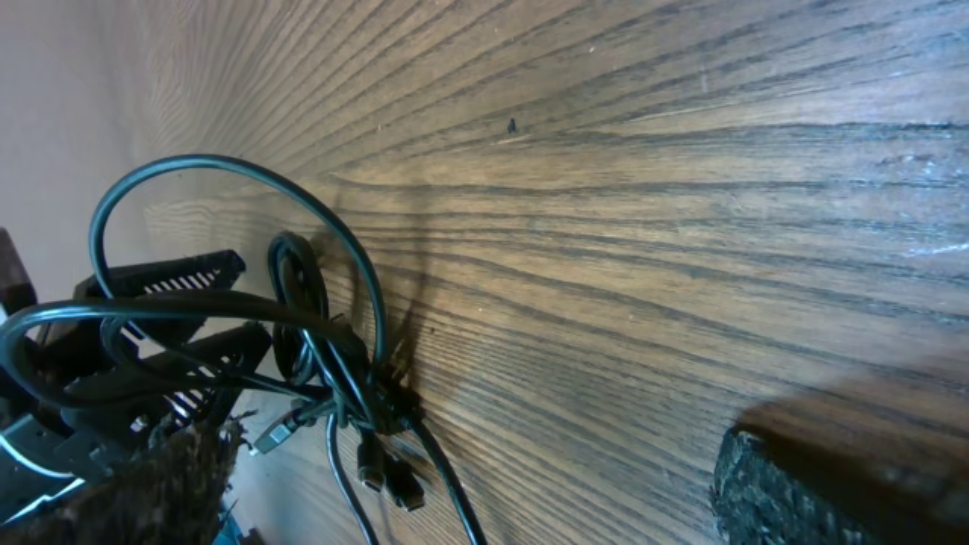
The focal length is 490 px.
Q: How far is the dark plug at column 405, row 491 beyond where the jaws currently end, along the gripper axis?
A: 73 millimeters
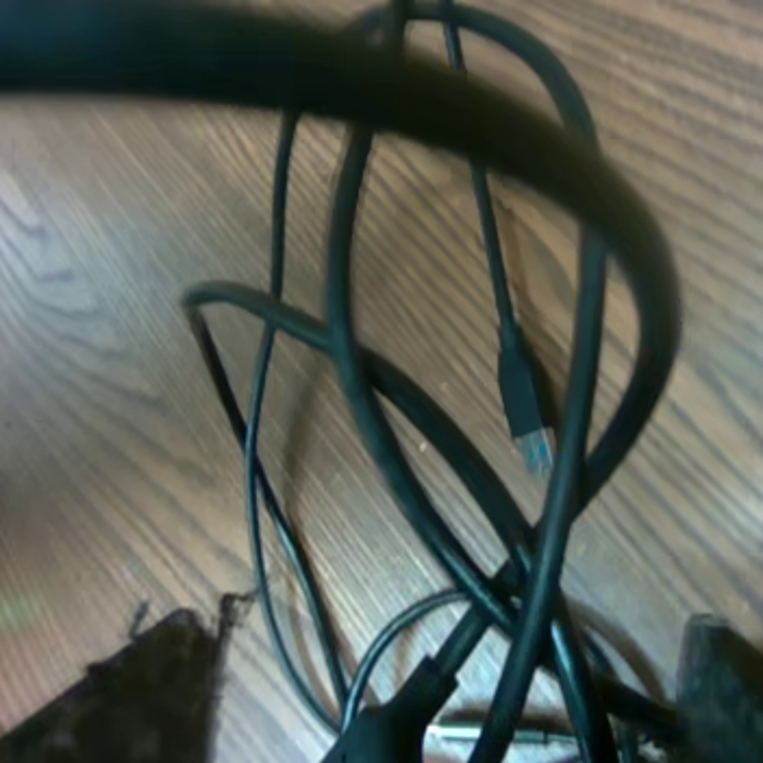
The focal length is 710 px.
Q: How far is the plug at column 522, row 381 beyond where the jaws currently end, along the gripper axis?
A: 137 millimeters
